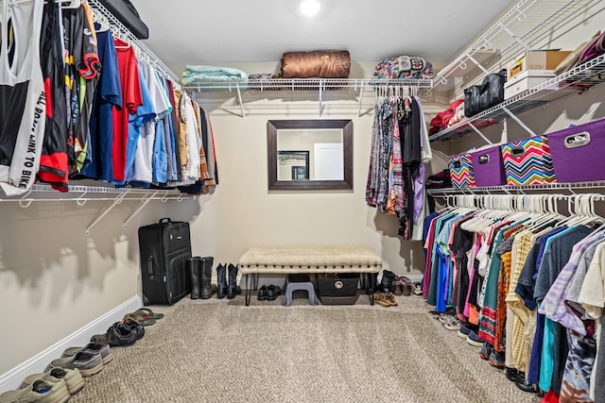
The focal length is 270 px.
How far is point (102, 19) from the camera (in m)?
1.44
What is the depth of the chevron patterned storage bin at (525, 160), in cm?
148.8
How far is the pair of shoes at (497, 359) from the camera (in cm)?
152.2
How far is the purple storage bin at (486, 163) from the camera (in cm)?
179.2
